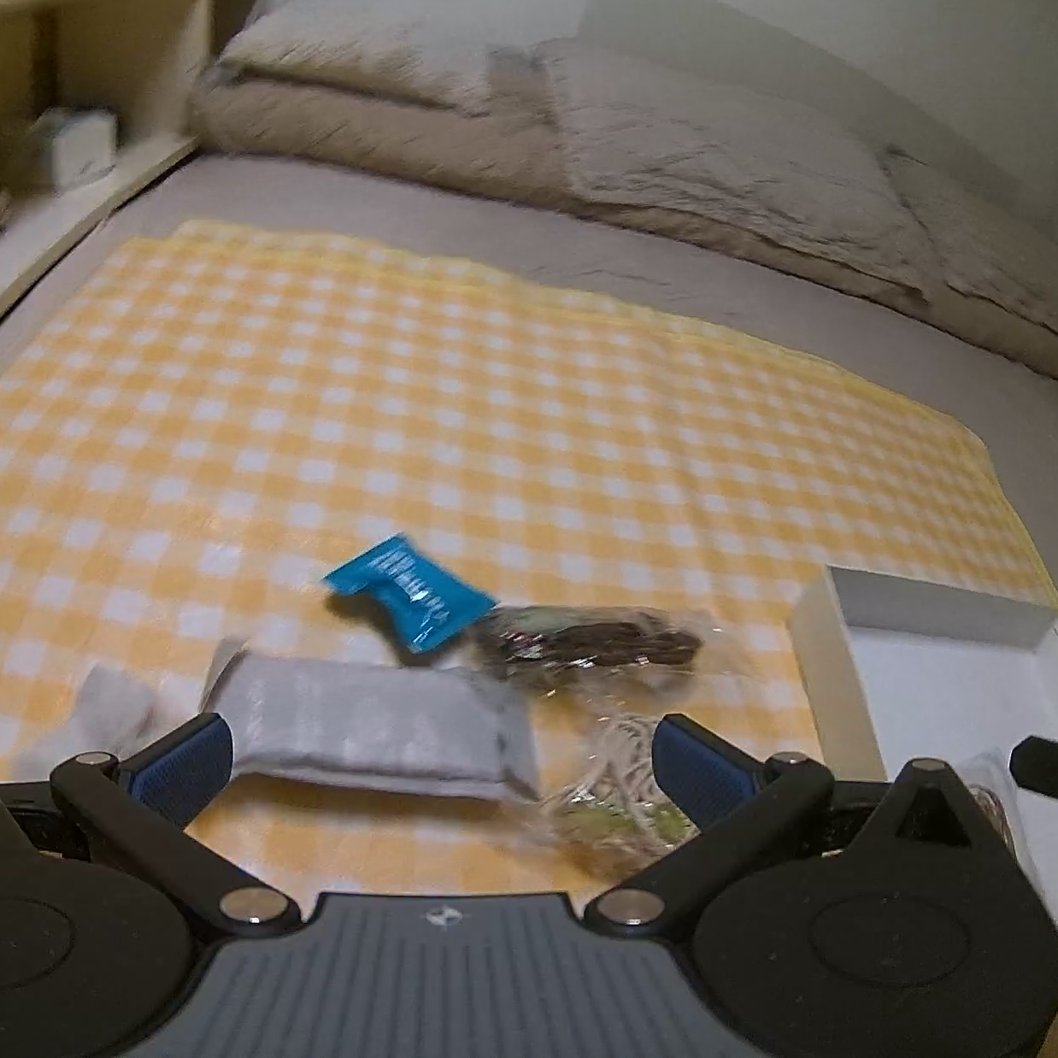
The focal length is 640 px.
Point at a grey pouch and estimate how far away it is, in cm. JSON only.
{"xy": [367, 720], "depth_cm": 24.1}
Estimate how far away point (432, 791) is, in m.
0.23
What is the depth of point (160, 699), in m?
0.25
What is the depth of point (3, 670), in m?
0.24
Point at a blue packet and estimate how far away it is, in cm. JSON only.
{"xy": [409, 594], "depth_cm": 29.5}
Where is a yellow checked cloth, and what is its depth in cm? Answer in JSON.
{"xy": [358, 390], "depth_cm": 42.6}
